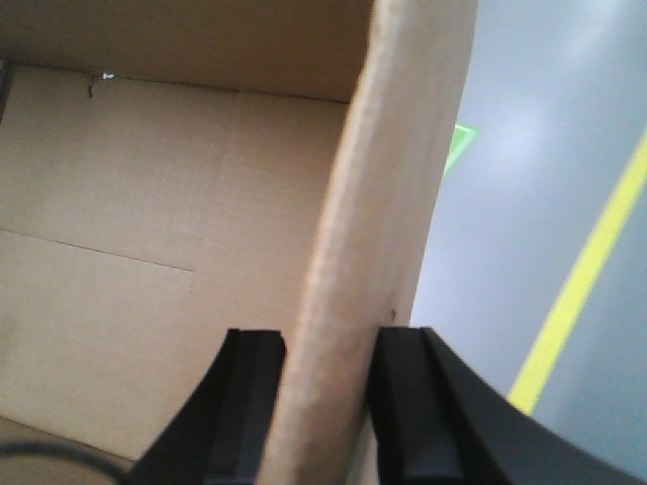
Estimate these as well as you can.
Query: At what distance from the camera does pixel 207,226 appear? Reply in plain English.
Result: About 13.5 inches.
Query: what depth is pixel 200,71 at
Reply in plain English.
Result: 12.3 inches, roughly.
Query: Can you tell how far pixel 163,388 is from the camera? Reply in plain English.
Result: The depth is 13.0 inches.
